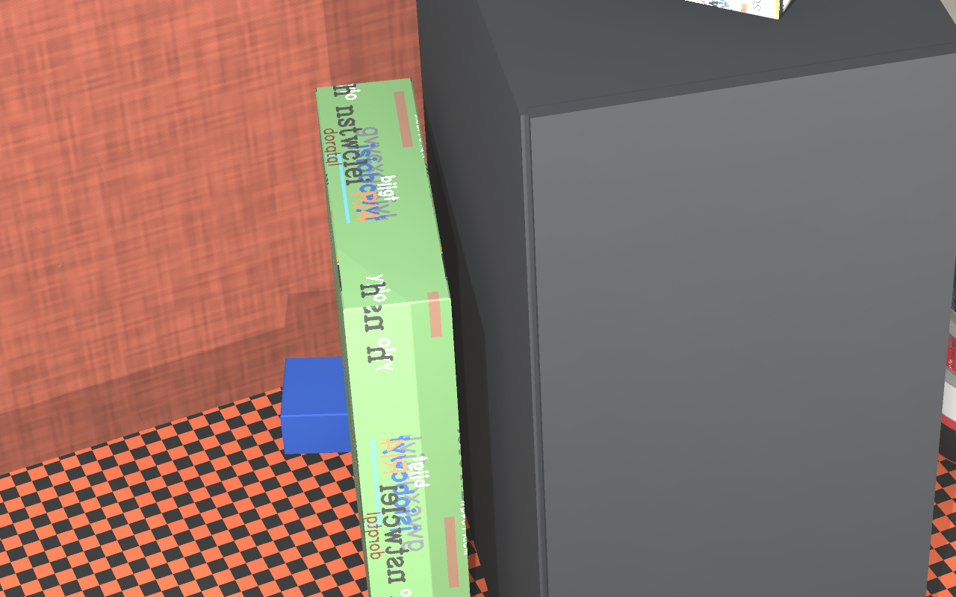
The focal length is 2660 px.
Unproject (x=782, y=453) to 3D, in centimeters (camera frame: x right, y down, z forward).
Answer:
(14.8, 7.6, 129.7)

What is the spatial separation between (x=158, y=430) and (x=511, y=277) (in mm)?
486

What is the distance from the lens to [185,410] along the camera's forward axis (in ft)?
6.613

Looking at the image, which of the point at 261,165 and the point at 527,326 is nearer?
the point at 527,326

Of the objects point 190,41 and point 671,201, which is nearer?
point 671,201

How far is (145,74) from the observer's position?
1826mm

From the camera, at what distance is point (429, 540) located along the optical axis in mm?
1405

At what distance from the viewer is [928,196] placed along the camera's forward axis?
47.83 inches

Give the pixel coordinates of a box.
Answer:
[394,340]

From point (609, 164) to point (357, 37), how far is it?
0.739 metres

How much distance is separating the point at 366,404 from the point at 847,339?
247mm

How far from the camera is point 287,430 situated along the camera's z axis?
1.639 metres

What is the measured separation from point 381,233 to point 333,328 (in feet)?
2.254

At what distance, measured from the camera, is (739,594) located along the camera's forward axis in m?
1.353

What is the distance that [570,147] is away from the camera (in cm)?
115.7

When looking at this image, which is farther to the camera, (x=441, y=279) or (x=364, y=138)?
(x=364, y=138)

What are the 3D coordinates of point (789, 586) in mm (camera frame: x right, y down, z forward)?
(159, 147, 1357)

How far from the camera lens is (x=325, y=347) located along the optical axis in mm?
2037
